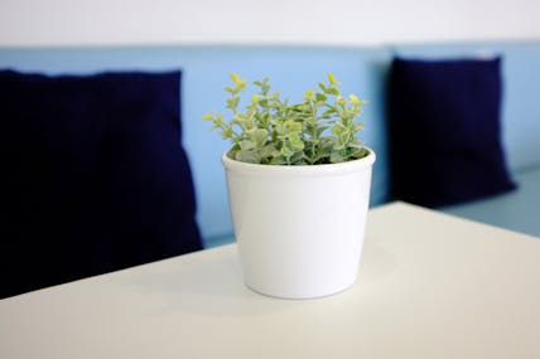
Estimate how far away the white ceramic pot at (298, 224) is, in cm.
59.5
